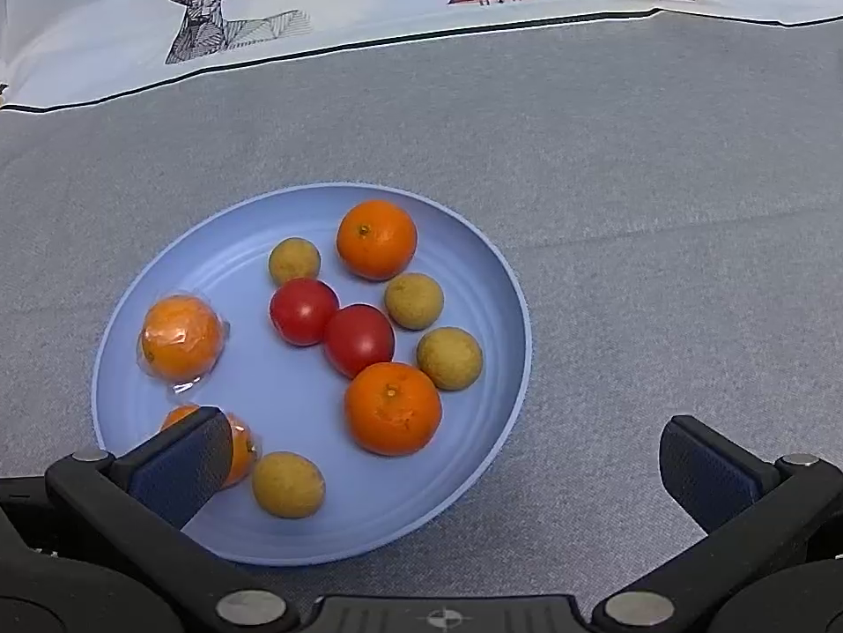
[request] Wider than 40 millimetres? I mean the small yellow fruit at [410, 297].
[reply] nope
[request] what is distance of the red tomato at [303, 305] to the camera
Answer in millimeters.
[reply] 294 millimetres
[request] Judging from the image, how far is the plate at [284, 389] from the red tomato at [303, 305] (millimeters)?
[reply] 39 millimetres
